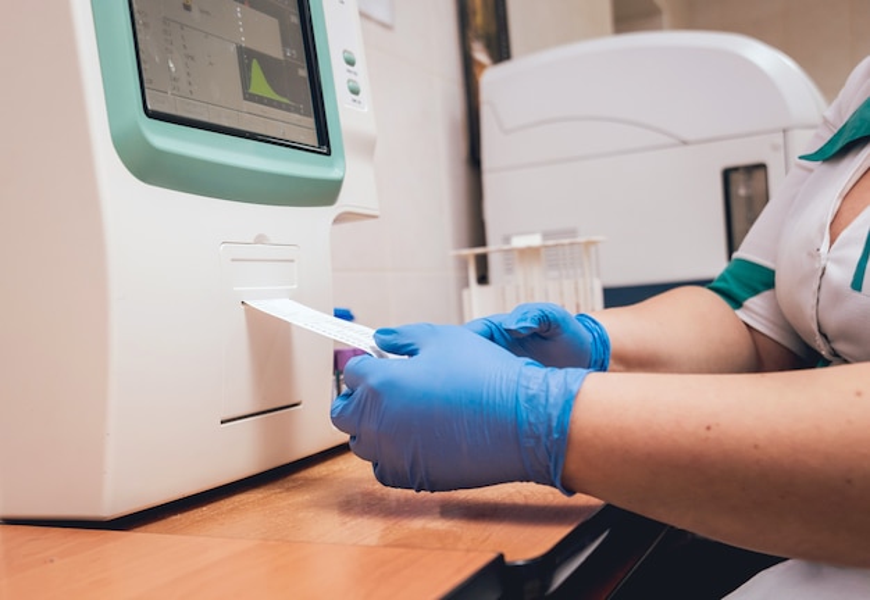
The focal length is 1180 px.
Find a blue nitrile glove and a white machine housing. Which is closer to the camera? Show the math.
Blue nitrile glove: at (455, 410), depth ≈ 76.5 cm
White machine housing: at (637, 147), depth ≈ 156.4 cm
Compare the depths: 76.5 < 156.4
Closer to the camera: blue nitrile glove
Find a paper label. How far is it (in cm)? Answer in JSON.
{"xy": [321, 324], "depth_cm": 85.8}
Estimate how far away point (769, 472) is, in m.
0.70
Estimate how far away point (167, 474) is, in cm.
83.0
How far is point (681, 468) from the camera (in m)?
0.71
